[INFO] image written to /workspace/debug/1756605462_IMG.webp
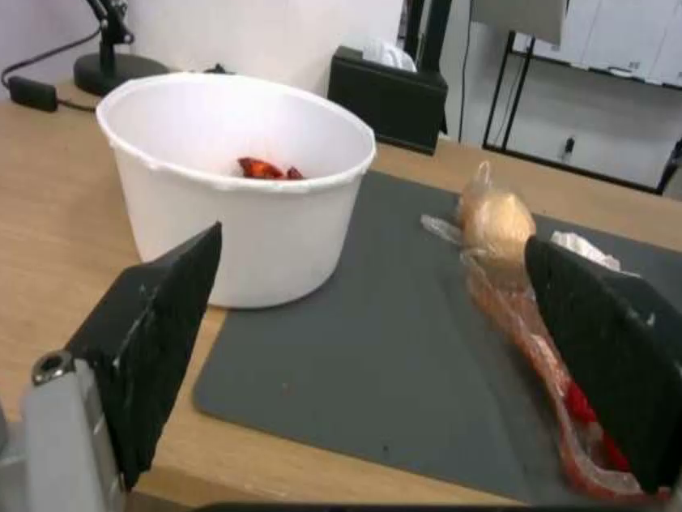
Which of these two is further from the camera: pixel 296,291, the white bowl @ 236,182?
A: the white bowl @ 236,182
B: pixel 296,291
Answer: B
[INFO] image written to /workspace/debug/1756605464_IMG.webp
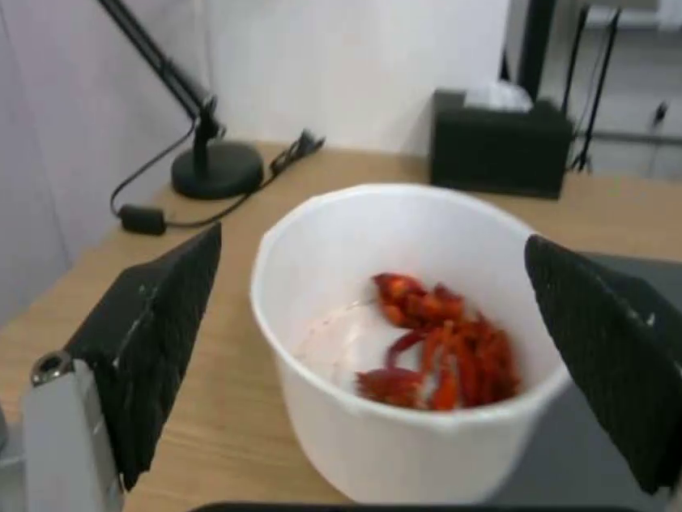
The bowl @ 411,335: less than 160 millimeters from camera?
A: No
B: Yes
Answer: A
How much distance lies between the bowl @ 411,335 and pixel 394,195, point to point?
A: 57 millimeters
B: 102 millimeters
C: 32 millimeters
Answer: B
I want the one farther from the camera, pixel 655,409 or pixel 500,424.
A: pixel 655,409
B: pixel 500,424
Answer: B
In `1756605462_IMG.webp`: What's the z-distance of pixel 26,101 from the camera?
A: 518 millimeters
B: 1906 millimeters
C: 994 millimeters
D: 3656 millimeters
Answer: A
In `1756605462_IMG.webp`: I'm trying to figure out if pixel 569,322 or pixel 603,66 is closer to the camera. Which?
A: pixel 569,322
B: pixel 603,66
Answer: A
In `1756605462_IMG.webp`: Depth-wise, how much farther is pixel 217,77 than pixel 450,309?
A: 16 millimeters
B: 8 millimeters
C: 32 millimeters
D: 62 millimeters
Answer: D
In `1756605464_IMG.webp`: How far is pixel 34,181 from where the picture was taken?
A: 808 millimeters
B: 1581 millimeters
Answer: A
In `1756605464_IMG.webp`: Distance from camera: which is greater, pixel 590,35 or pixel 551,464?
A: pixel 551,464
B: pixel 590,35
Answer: B
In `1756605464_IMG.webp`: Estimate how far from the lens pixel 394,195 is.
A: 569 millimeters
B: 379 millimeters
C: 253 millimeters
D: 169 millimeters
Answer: B
